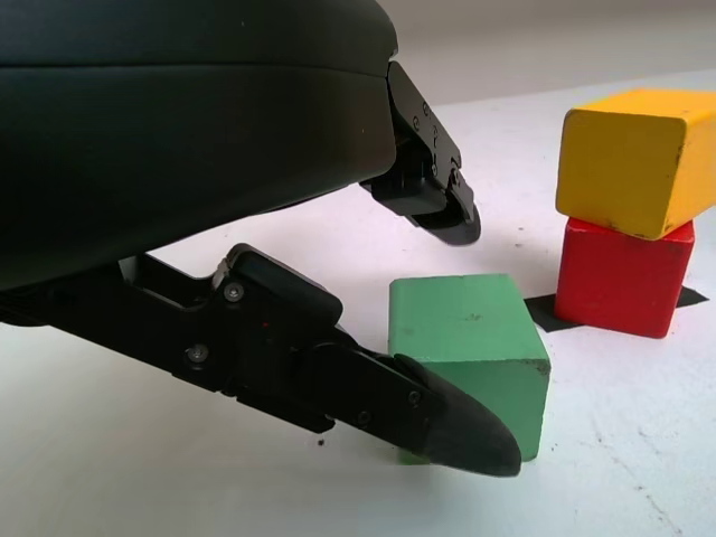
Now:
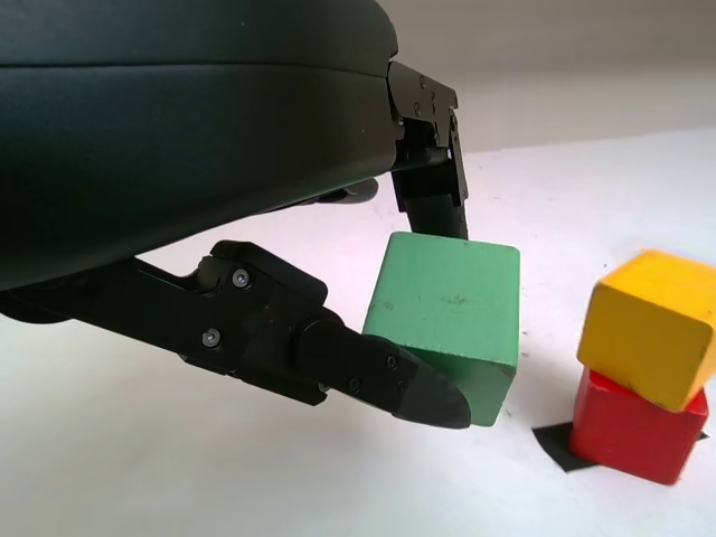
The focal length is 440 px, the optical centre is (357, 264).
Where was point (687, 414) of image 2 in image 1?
[671, 245]
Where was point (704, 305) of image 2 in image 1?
[682, 110]
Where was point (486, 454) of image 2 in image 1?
hidden
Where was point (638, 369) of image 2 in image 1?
[616, 199]
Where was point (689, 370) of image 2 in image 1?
[667, 182]
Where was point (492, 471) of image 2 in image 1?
hidden
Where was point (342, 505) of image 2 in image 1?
hidden
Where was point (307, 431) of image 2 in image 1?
hidden
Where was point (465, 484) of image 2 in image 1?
hidden
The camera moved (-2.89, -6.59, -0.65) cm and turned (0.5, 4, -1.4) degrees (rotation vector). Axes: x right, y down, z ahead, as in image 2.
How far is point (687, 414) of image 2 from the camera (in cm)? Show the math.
In image 1: (671, 245)
Lens distortion: small
Without the rotation = (671, 245) rotated by (-0.5, -4, 1.4) degrees = (627, 257)
Shift in y = 257 - 414 = -157 px
Pixels from centre = 257 - 264 = -7 px
Depth = (focal length * move down - pixels from centre * move ahead) / shift = (440 * (-6.59) - (-7) * (-0.65)) / (-157) = (-2899.6 - 4.55) / (-157) = -2904.15 / (-157) = 18.5 cm
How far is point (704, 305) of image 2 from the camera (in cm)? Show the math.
In image 1: (682, 110)
Lens distortion: small
Without the rotation = (682, 110) rotated by (-0.5, -4, 1.4) degrees = (639, 129)
Shift in y = 129 - 305 = -176 px
Pixels from centre = 129 - 264 = -135 px
Depth = (focal length * move down - pixels from centre * move ahead) / shift = (440 * (-6.59) - (-135) * (-0.65)) / (-176) = (-2899.6 - 87.75) / (-176) = -2987.35 / (-176) = 17.0 cm
